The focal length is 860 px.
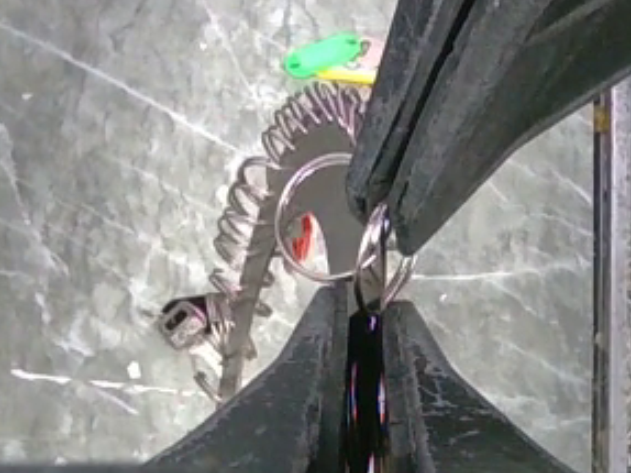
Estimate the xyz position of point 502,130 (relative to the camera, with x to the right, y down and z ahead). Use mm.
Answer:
(31, -17, 140)

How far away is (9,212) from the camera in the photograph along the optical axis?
1.636 feet

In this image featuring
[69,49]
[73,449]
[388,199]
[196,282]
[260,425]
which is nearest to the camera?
[260,425]

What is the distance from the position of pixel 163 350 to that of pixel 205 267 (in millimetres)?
52

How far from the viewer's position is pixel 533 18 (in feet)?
0.384

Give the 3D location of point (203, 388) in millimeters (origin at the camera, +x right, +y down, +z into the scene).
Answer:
(-59, 81, 471)

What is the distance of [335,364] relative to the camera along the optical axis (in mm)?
120

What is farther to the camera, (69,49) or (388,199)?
(69,49)

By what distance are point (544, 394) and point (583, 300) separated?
0.062m

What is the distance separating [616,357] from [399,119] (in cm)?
40.2

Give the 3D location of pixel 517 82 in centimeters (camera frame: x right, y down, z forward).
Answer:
(3.1, -2.4, 13.0)

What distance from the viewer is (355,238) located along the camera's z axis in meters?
0.159

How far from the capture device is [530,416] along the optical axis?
0.106 meters

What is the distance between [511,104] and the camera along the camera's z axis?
136 mm

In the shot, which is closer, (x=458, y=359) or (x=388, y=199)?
(x=388, y=199)

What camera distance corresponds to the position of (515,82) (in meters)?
0.129

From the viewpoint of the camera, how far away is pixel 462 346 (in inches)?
19.11

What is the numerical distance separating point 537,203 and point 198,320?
0.212 meters

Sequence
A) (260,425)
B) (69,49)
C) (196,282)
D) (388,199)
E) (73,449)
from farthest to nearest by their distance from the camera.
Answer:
(69,49), (196,282), (73,449), (388,199), (260,425)

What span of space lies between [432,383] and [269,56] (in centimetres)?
45.4

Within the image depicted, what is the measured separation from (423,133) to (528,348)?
0.384 meters

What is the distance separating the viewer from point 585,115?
1.766 ft

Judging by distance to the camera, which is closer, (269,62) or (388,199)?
(388,199)
